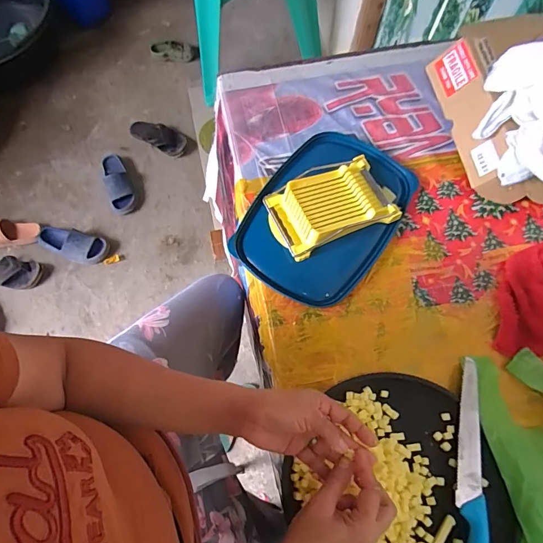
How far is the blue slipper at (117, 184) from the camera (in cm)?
149.5
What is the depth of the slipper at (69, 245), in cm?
141.1
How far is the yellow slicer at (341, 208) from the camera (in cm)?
62.3
